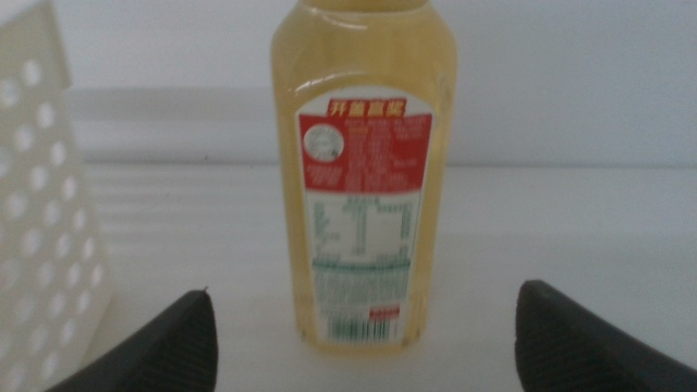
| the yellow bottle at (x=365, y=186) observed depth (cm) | 16.3 |
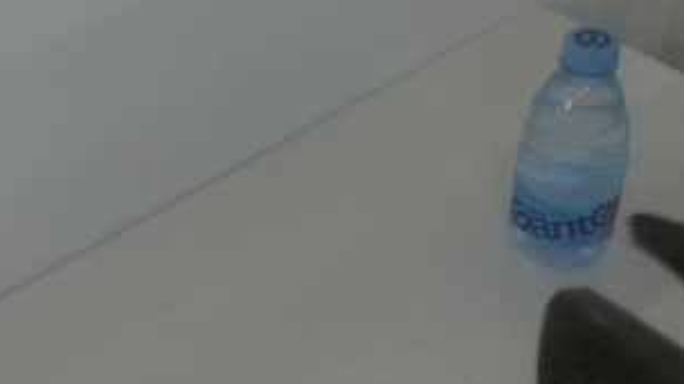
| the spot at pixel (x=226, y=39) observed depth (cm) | 69.3 |
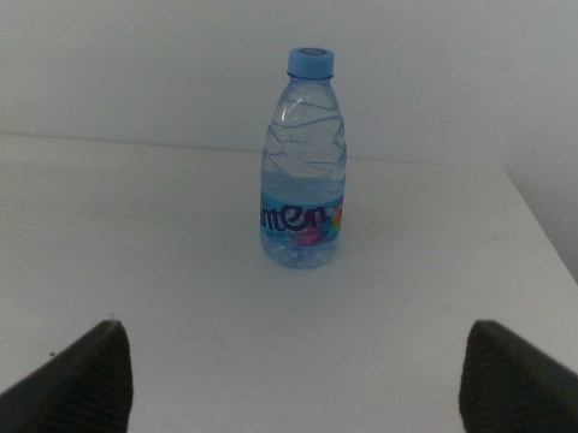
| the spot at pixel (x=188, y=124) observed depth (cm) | 62.8 |
